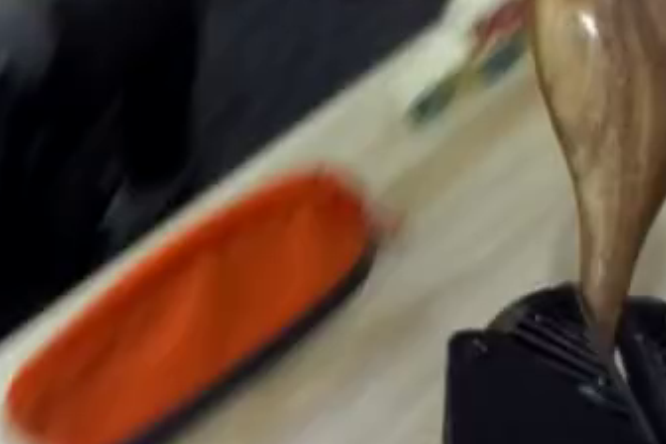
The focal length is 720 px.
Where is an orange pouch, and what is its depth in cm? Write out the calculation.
Position in the image: (222, 298)
Edges: (34, 442), (356, 194)
Apparent span = √((356 − 34)² + (442 − 194)²) = 406 px
True span ≈ 23.0 cm
Distance from the camera = focal length × true span ÷ apparent span = 720 × 23.0 ÷ 406 = 40.8 cm
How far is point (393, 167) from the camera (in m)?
0.513
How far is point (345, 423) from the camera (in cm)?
43.9
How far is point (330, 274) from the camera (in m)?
0.446
